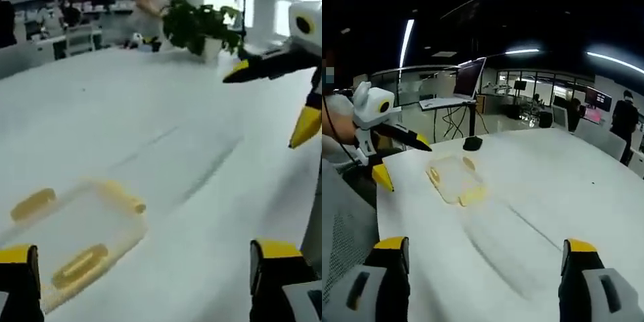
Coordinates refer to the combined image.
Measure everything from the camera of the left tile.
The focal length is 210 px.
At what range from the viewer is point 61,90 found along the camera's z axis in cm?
54.6

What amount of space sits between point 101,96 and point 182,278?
463 millimetres

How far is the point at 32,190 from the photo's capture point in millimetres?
247

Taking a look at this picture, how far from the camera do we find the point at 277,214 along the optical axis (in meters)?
0.230

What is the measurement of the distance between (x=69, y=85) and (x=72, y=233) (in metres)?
0.521

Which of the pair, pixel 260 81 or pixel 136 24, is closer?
pixel 260 81

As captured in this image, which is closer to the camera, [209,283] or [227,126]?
[209,283]

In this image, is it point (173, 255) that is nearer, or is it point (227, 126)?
point (173, 255)

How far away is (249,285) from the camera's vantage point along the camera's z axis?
0.540 feet

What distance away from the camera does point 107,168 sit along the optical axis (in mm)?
291

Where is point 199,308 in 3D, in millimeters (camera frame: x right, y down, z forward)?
(38, 133, 150)

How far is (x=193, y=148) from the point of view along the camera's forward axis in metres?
0.335

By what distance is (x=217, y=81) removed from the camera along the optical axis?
621mm

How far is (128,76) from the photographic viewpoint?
0.630 meters

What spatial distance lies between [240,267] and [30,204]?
0.233 metres

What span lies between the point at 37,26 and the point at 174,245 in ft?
14.288

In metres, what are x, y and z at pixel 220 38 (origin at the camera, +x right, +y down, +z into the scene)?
(0.261, -0.505, 0.738)

